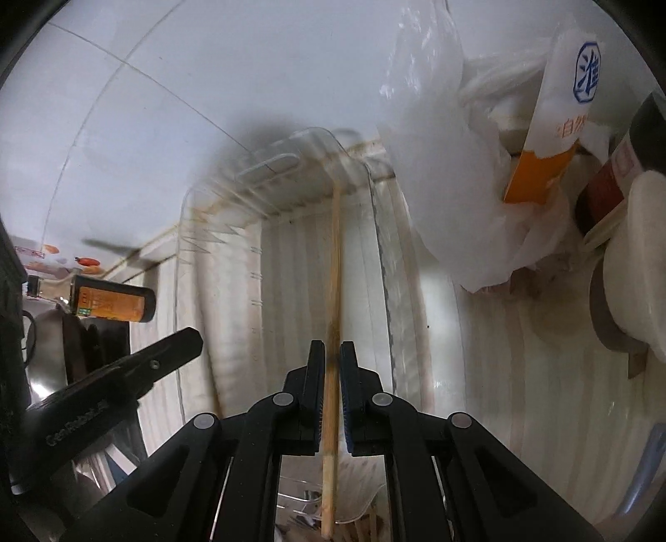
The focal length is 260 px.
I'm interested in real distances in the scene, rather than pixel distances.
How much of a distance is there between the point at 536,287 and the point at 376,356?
15.2cm

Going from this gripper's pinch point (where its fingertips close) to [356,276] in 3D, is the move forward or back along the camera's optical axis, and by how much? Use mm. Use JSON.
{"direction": "forward", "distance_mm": 100}

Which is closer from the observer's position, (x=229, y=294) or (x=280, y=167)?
(x=280, y=167)

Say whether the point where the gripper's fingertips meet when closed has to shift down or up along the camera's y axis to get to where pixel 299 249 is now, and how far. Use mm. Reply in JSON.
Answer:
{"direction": "up", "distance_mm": 70}

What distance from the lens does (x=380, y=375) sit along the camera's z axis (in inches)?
8.16

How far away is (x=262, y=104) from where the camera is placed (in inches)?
5.42

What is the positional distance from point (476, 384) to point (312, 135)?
23.6cm

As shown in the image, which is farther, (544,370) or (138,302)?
(138,302)

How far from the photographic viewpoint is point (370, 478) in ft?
0.608

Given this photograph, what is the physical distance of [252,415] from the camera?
6.9cm

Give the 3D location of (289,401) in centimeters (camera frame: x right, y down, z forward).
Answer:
(-1.4, 3.8, 7.6)

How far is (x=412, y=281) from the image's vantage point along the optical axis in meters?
0.209

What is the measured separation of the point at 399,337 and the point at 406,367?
2.6 centimetres

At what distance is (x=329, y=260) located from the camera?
9.53 inches

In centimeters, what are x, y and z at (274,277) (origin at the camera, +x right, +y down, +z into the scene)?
(-6.1, -0.6, 26.4)

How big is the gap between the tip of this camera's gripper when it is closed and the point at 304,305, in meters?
0.120

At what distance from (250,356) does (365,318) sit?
0.437 ft

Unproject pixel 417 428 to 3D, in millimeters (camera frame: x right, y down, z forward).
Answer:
(24, 41, 62)

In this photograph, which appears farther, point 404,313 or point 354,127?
point 404,313

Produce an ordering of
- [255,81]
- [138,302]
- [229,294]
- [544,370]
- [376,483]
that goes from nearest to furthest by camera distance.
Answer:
[255,81], [544,370], [376,483], [229,294], [138,302]

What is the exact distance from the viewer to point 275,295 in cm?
26.0

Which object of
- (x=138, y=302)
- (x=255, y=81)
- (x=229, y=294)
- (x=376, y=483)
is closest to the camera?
(x=255, y=81)

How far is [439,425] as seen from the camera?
6.5 centimetres

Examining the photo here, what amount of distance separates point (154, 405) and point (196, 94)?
459 mm

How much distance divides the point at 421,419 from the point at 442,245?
0.085 meters

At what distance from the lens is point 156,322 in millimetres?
348

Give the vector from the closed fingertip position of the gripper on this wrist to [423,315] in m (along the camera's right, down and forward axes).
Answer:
(0.074, -0.010, 0.072)
